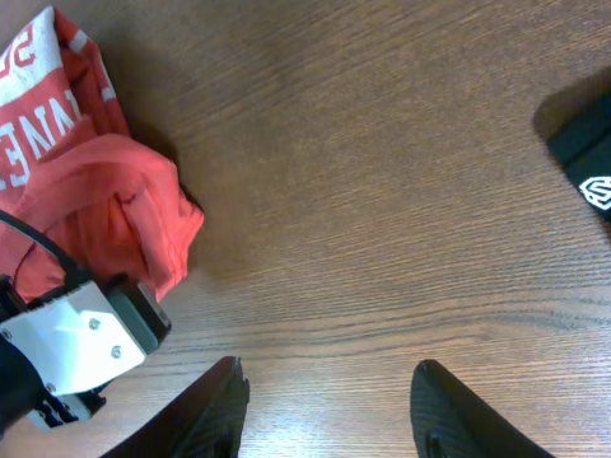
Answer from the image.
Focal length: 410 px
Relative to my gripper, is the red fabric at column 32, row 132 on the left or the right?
left
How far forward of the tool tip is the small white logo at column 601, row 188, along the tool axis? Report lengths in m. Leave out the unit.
0.107
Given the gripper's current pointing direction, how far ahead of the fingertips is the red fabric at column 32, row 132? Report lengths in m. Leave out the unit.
0.212
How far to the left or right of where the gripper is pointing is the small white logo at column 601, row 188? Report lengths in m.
right 0.125
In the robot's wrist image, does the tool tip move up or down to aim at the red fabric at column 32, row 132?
up
